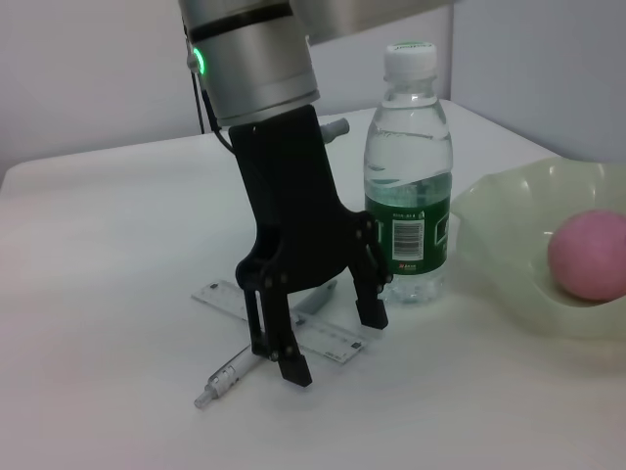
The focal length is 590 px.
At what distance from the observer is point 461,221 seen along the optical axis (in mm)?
428

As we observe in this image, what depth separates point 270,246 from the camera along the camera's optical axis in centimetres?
31.3

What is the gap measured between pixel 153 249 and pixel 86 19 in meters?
0.34

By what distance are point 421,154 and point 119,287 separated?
261 mm

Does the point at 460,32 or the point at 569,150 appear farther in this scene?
the point at 460,32

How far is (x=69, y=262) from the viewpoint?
512 mm

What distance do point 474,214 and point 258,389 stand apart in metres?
0.21

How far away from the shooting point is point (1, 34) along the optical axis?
26.75 inches

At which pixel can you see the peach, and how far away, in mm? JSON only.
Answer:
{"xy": [590, 255], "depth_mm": 393}

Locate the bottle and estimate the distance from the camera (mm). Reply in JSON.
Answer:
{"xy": [408, 176], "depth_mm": 381}

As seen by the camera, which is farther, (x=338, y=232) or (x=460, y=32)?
(x=460, y=32)

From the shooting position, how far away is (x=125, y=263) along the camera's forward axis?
0.51 meters

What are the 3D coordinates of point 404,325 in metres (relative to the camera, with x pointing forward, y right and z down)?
(0.410, 0.059, 0.062)

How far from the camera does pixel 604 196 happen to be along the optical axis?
0.48 m

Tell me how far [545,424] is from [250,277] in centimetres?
18.0

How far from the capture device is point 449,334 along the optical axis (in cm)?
39.9

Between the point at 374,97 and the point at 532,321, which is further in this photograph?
the point at 374,97

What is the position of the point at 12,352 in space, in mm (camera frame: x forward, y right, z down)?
(408, -210, 79)

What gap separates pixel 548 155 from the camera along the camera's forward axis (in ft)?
2.16
